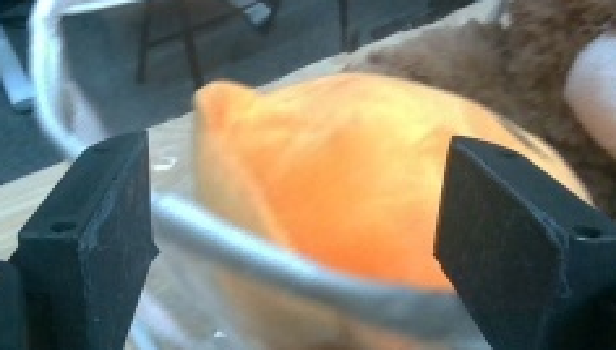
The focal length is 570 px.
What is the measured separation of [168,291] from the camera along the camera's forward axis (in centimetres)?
34.4

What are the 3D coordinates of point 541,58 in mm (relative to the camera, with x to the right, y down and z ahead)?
(89, -45, 227)

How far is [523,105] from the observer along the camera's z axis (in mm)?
249

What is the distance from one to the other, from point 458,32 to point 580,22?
71 mm

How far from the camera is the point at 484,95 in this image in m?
0.260

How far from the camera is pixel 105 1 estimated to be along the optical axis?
19.9cm

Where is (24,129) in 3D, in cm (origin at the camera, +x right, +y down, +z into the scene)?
(-72.1, -11.6, 137.2)

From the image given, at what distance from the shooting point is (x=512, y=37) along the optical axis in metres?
0.247

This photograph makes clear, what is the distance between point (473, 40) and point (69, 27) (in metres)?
0.178

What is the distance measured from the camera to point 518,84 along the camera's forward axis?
249mm

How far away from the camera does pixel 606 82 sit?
0.200 metres

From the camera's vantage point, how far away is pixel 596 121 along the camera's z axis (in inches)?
8.22

